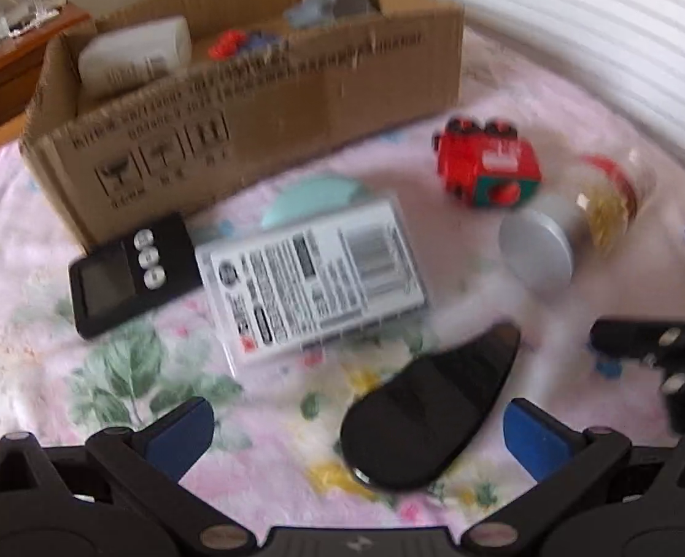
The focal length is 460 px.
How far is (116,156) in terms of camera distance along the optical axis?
0.636 ft

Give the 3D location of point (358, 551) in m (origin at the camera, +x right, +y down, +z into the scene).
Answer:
(0.002, 0.039, 0.057)

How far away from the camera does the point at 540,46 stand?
45.1 cm

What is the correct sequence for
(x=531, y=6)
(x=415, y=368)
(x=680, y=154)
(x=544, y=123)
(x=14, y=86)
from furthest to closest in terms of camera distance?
(x=14, y=86), (x=531, y=6), (x=680, y=154), (x=544, y=123), (x=415, y=368)

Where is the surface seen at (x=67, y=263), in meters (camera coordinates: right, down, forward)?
(-0.157, -0.010, 0.227)

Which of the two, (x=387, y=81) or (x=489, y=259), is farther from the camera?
(x=387, y=81)

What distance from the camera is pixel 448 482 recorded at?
0.148 m

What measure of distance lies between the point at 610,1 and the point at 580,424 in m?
0.433

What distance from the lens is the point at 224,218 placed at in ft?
0.779

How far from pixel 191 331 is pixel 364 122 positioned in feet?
0.505

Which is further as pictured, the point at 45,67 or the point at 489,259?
the point at 45,67

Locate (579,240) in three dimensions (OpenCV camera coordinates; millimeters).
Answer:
(95, -16, 166)

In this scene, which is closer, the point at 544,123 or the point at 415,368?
the point at 415,368

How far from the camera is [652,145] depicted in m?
0.269

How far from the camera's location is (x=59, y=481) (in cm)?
6.8

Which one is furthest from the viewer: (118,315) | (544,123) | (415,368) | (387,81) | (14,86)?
(14,86)

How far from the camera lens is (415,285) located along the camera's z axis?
0.184m

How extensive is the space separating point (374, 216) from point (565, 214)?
7.9 centimetres

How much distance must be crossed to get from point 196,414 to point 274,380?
0.058 metres

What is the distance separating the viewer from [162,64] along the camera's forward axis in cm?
30.7

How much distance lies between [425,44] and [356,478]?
0.227 m

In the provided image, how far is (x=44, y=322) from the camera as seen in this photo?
202 millimetres

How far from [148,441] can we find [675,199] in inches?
11.93
